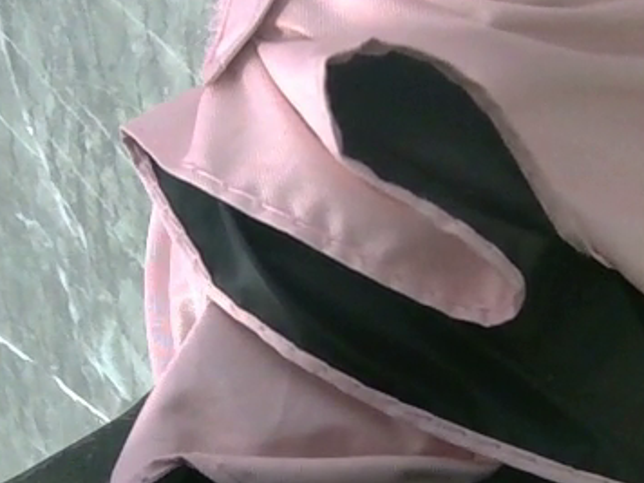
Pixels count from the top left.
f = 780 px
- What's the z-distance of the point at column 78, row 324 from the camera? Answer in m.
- 0.249 m
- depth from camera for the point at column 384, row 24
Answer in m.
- 0.078 m
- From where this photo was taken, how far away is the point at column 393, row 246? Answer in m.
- 0.075 m
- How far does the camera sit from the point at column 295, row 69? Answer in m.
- 0.081 m
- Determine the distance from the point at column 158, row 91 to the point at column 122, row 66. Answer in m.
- 0.015 m
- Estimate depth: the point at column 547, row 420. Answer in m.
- 0.080 m
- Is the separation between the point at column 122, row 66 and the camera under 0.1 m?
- No
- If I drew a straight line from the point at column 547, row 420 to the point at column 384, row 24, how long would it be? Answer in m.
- 0.044 m
